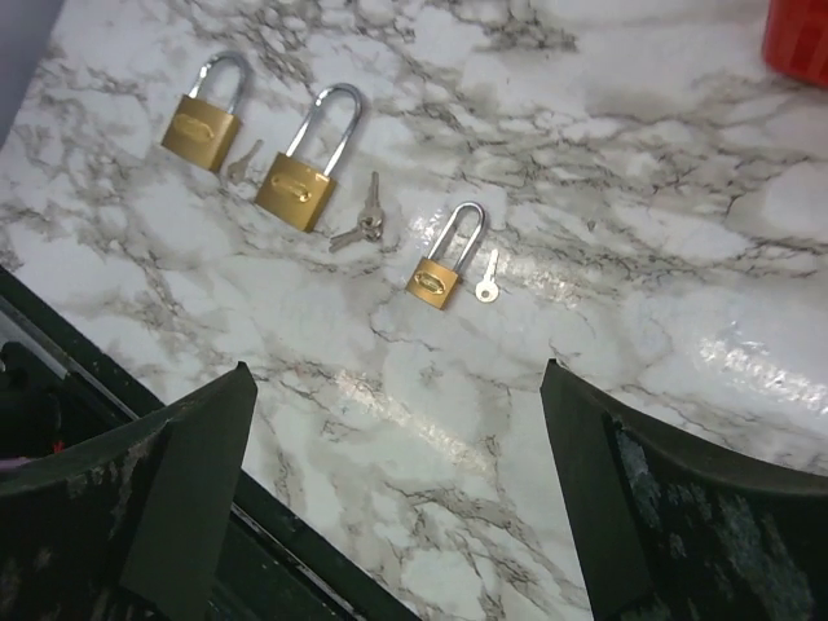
The remaining forward travel before the fingers are even with the silver shackle at x=234, y=57 is 14.7 inches.
Relative to the gripper, the small brass padlock at x=432, y=281 is on the right.
The gap between the jaw tips and the key at x=487, y=290 is about 7.7 inches.
